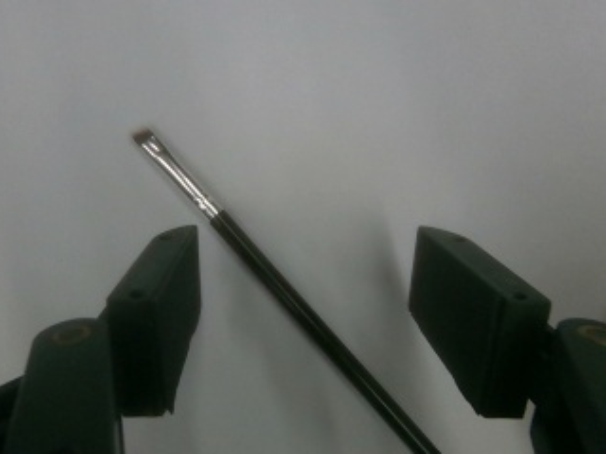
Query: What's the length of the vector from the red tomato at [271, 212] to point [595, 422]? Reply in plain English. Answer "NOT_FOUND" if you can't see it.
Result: NOT_FOUND
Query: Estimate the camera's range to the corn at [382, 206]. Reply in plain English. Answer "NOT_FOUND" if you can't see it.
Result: NOT_FOUND
